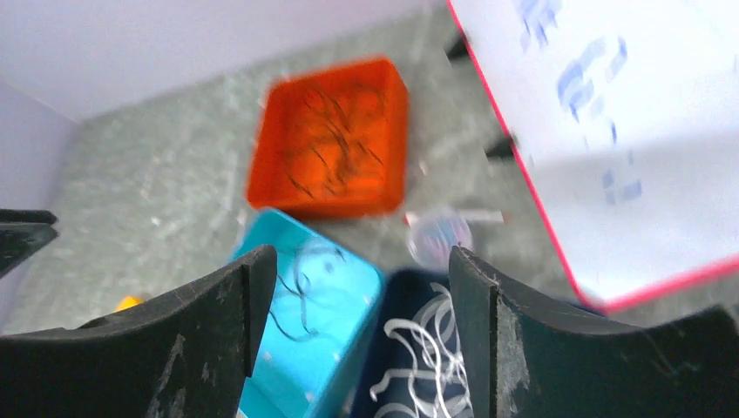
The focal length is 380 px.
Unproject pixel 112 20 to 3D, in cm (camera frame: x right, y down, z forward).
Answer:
(-40.8, -28.9, 57.9)

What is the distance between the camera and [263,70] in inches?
24.55

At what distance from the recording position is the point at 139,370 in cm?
6.4

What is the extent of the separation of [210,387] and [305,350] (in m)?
0.347

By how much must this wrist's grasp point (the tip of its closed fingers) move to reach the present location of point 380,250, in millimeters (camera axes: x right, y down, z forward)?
(10, 30, 277)

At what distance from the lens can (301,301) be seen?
440 mm

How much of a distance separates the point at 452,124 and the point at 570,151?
0.164 m

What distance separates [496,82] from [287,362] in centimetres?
37.9

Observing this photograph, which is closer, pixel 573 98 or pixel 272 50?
pixel 573 98

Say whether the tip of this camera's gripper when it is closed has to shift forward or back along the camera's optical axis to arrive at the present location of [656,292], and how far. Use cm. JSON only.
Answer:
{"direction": "forward", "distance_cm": 9.8}

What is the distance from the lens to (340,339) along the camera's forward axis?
405mm

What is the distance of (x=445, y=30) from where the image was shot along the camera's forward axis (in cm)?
50.1

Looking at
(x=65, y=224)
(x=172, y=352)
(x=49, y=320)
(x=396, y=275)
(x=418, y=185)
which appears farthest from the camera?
(x=65, y=224)

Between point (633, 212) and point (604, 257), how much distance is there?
0.138 feet

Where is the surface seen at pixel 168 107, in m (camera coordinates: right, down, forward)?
(-0.387, -0.186, 0.699)

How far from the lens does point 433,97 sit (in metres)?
0.470

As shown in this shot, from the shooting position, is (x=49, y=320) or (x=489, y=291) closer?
(x=489, y=291)

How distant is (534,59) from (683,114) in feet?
0.474

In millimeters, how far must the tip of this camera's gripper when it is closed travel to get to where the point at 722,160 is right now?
211

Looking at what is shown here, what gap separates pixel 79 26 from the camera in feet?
1.947

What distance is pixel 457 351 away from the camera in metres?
0.353

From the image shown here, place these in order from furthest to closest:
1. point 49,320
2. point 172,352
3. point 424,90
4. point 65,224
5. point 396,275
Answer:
point 65,224 → point 49,320 → point 424,90 → point 396,275 → point 172,352

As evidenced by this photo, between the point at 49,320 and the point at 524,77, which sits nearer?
the point at 524,77

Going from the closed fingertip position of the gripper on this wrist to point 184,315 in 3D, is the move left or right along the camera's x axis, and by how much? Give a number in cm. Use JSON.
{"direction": "left", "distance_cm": 3.5}

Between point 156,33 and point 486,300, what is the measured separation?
696mm

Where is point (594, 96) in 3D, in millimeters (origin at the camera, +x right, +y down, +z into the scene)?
(164, -83, 282)

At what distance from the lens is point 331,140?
506 mm
